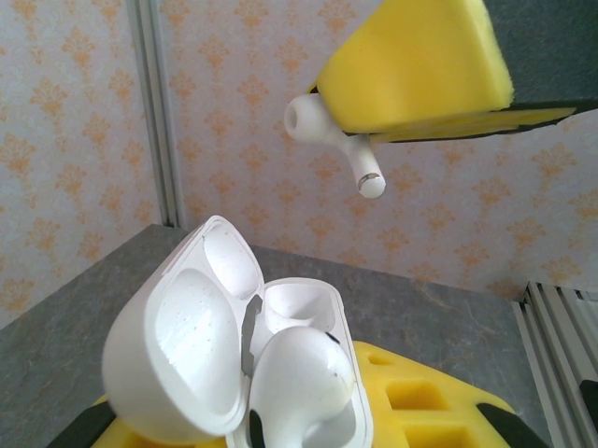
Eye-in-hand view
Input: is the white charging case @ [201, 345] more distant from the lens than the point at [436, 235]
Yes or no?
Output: No
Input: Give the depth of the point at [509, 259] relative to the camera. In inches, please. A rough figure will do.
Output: 25 in or so.
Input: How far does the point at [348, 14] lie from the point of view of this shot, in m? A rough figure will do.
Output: 0.55 m from the camera.
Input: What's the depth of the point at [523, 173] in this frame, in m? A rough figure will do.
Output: The camera is 0.57 m from the point at [523, 173].
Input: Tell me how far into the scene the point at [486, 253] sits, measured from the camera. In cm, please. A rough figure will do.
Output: It's about 65 cm away.
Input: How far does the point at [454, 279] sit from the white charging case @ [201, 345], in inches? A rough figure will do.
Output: Somewhere around 28 in.
